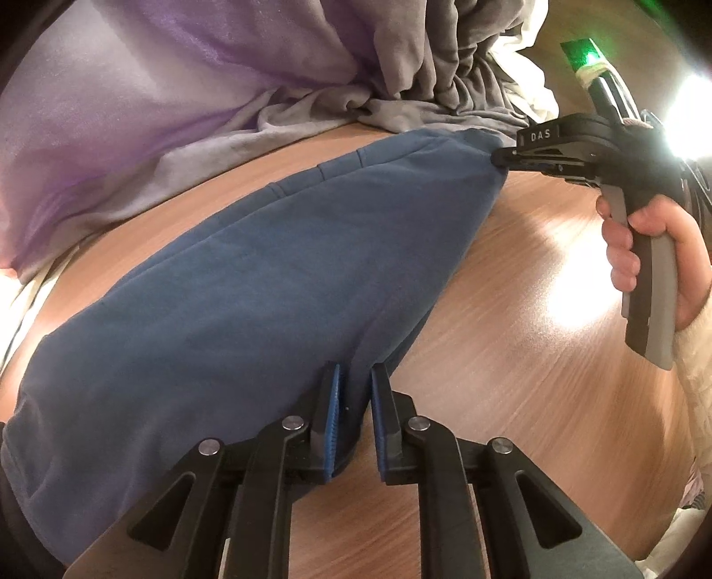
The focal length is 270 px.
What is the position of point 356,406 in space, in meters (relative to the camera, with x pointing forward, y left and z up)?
(0.118, -0.001, -0.045)

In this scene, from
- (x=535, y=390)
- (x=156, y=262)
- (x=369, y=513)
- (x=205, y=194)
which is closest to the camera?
(x=369, y=513)

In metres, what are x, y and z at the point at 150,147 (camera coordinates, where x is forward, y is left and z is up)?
(0.183, 0.202, 0.157)

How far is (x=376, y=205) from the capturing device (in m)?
0.18

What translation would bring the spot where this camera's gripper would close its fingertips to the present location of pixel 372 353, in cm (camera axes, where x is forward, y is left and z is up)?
(0.0, -1.0, 1.2)

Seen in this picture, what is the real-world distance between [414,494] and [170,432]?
0.12m

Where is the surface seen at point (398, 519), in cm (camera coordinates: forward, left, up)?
(9.6, -2.1, -9.8)

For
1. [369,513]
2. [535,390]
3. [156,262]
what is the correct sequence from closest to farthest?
[369,513] → [535,390] → [156,262]

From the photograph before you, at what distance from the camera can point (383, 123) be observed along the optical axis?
0.27 m

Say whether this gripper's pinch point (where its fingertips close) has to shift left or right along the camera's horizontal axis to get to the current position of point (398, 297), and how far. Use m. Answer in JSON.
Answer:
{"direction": "right", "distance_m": 0.025}

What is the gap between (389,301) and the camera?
146mm

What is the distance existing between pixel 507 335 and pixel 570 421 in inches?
2.86

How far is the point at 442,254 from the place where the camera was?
163 millimetres

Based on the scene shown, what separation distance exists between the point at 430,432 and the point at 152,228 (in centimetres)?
26.5

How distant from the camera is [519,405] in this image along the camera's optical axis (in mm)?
125

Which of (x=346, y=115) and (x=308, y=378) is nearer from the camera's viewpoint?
(x=308, y=378)

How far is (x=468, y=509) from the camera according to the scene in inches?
1.72

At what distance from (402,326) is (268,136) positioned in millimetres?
236

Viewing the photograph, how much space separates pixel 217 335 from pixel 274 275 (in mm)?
48

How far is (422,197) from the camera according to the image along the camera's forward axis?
0.598 ft

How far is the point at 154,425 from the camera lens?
10.7cm

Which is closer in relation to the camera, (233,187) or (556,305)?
(556,305)

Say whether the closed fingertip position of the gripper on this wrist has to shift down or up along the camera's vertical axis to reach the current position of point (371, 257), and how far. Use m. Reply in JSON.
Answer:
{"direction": "up", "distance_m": 0.063}

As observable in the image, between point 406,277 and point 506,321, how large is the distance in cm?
7.0

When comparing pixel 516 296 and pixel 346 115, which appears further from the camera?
pixel 346 115

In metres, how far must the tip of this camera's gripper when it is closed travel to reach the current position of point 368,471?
0.05

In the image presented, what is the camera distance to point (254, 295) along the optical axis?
14.5cm
